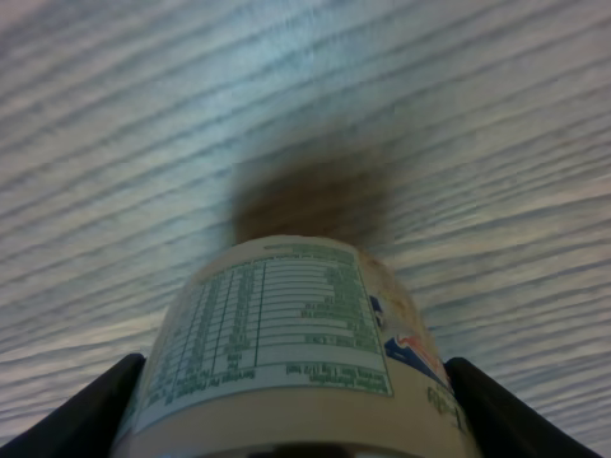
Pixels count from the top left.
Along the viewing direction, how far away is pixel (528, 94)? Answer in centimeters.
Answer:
It's about 14.6 centimeters away.
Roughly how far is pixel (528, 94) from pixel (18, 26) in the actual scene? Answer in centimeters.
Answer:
approx 18.1 centimeters
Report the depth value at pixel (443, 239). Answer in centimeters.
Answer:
Roughly 15.8 centimeters.
